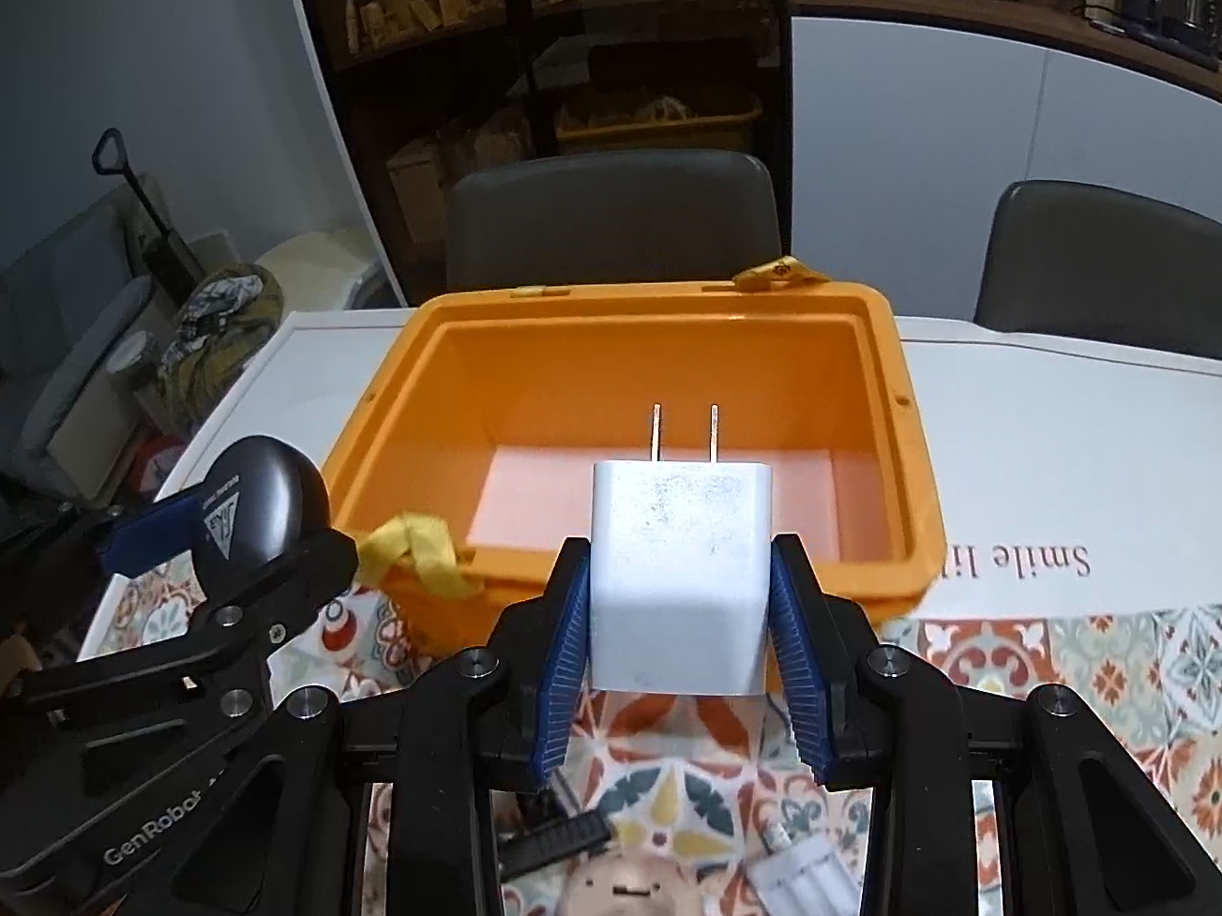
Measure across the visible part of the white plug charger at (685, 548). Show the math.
Actual span: about 3.4 cm
Edge pixels: (591, 546), (769, 551)
Span in pixels = sqrt((769 - 591)^2 + (551 - 546)^2) = 178 px
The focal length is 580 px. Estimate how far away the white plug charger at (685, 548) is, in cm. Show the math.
Distance from the camera = focal length * actual span / span in pixels = 580 * 3.4 / 178 = 11.1 cm
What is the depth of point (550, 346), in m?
0.36
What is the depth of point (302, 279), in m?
1.24
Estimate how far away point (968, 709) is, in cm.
6.7
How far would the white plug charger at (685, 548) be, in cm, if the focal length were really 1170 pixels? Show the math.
Distance from the camera = focal length * actual span / span in pixels = 1170 * 3.4 / 178 = 22.3 cm
